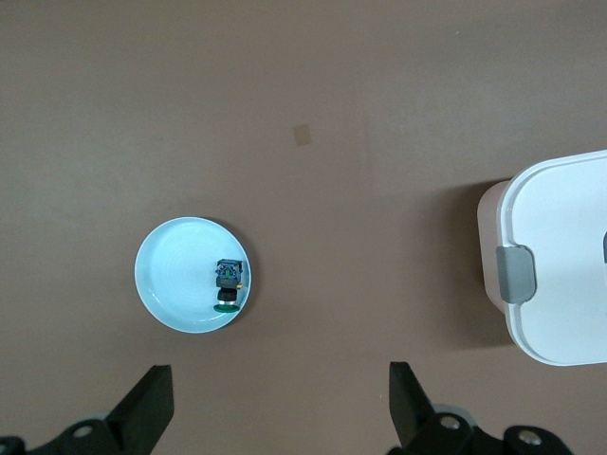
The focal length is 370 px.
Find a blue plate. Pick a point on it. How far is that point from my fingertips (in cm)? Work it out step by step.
Where the fingertips would meet: at (283, 370), depth ≈ 16.4 cm
Blue plate: at (180, 253), depth ≈ 58.1 cm
Forward = object depth - fingertip depth = 58.1 - 16.4 = 41.7 cm
Right of the fingertips ≈ -18.9 cm
Down from the fingertips ≈ -2.8 cm
Total distance = √(forward² + right² + down²) = √(41.7² + (-18.9)² + (-2.8)²) = 45.9 cm
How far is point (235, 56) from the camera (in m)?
0.55
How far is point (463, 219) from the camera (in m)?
0.55
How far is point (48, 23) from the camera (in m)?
0.56
